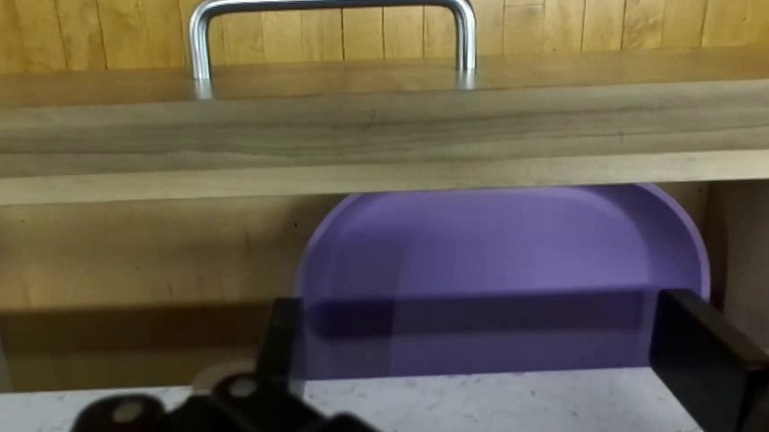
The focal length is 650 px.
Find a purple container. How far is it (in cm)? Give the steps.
Location: (491, 278)
Opposite edges: (297, 288), (708, 273)
Apparent span = √((708 − 297)² + (288 − 273)²) = 411 px
Physical span ≈ 18.2 cm
Distance from the camera = focal length × physical span / apparent span = 650 × 18.2 / 411 = 28.8 cm
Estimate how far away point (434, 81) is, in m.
0.22
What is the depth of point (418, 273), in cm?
30.6
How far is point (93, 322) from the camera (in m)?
0.32
